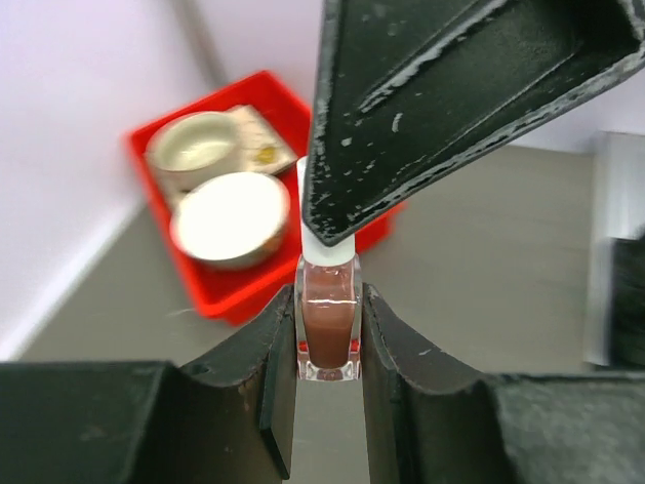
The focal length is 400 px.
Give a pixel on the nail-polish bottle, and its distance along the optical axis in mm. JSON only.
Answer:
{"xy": [329, 329], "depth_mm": 116}

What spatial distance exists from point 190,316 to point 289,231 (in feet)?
0.61

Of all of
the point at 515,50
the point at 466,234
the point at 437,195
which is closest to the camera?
the point at 515,50

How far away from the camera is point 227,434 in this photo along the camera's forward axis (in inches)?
2.12

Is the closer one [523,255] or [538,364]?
[538,364]

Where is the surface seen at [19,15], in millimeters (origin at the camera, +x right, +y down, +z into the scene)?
(-395, -295, 523)

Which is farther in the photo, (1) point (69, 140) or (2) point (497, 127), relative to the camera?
(1) point (69, 140)

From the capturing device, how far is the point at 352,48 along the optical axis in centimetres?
8.4

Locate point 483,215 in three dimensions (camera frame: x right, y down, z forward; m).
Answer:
(0.233, -0.038, 0.576)

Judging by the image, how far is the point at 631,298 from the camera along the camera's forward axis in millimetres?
430

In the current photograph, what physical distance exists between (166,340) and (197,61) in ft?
1.88

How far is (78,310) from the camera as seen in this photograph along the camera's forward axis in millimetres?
597

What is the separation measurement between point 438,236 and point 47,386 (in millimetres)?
567

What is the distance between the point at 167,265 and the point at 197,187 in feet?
0.43

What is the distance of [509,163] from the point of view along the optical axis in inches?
24.71

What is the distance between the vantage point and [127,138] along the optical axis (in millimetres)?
694

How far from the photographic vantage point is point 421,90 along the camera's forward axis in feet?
0.28

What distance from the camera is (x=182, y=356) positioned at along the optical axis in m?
0.53
